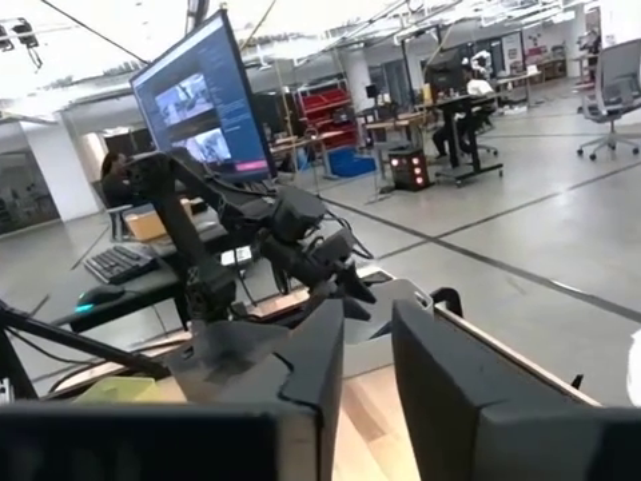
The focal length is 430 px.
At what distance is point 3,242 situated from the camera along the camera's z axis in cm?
527.8

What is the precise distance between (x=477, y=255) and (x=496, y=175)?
7.335ft

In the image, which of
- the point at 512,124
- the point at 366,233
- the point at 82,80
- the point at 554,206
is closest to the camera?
the point at 554,206

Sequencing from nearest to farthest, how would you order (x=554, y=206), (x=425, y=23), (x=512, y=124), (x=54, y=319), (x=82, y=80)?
1. (x=54, y=319)
2. (x=554, y=206)
3. (x=82, y=80)
4. (x=425, y=23)
5. (x=512, y=124)

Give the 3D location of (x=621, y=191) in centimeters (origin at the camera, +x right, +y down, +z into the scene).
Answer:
(252.8, -40.9, 358.7)

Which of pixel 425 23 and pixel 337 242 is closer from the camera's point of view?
pixel 337 242

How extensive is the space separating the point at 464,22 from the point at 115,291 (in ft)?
19.337

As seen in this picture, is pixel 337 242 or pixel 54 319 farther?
pixel 54 319

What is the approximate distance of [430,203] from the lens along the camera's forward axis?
4.612m

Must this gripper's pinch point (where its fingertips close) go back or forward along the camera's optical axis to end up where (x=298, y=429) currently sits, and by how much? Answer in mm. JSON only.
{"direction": "back", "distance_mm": 58}

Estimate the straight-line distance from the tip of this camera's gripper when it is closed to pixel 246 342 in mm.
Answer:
733

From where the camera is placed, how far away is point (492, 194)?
4.394m

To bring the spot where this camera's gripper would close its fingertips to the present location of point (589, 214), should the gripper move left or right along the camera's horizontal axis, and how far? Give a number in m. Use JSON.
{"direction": "right", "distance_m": 2.076}

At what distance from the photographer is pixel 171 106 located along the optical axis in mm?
1406

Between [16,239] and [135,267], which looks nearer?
[135,267]

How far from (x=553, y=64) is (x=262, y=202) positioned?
6.512 metres

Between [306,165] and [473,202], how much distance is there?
271.0cm

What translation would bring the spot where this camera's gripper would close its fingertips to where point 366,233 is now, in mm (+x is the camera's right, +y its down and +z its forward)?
(435, -90, 4105)

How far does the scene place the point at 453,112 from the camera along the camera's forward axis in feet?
16.103

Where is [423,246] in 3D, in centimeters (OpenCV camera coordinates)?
(84.5, 4.9, 353.8)

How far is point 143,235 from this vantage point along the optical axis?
1392mm

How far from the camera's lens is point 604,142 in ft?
15.596

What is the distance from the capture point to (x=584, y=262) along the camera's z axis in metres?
2.653

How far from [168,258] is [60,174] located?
4884 mm

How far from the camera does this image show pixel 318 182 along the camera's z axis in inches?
258.14

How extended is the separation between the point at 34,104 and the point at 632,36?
22.310 ft

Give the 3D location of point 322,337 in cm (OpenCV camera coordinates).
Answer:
(0.0, 1.8, 8.3)
